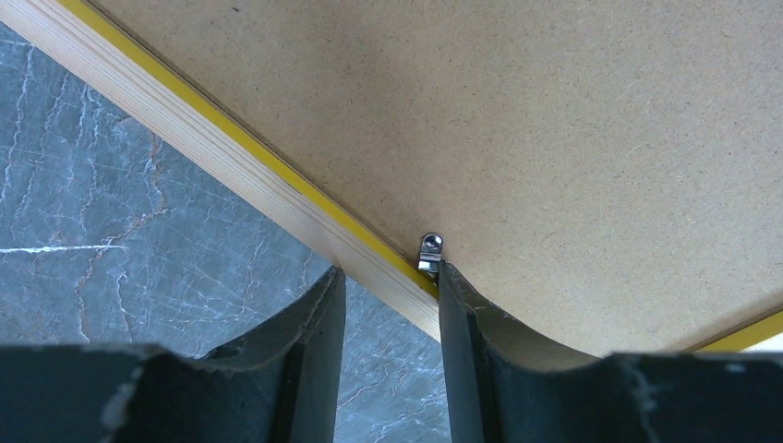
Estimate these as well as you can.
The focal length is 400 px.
With respect to the fingers, the plain brown backing board at [556, 131] is located on the right.
With respect to the fingers, the small metal clip at [430, 254] is located on the right.
The remaining forward travel before the fingers are even with the plain brown backing board at [556, 131] is 2.4 centimeters.
Ignoring sideways offset, the small metal clip at [430, 254] is ahead of the fingertips along the gripper's axis by 0.6 centimeters.
